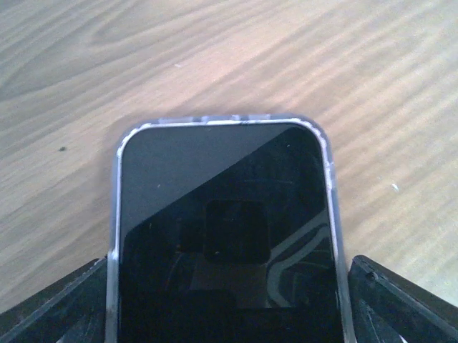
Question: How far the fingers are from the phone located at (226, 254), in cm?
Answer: 1.0 centimetres.

